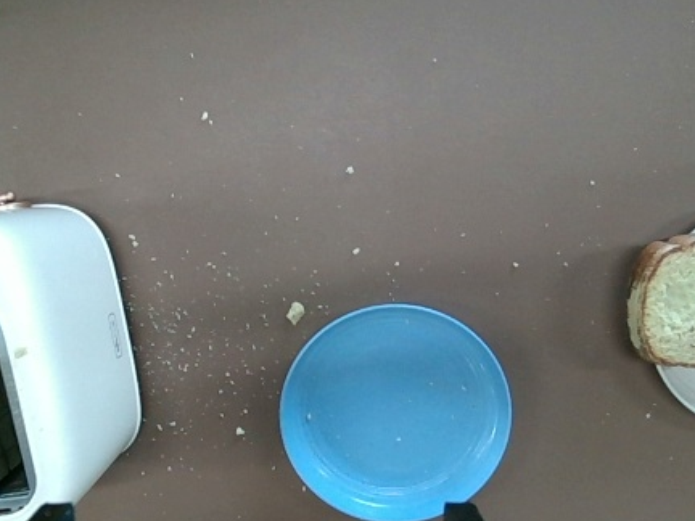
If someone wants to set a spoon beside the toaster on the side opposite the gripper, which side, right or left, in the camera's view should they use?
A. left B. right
A.
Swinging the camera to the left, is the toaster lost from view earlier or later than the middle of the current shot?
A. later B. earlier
A.
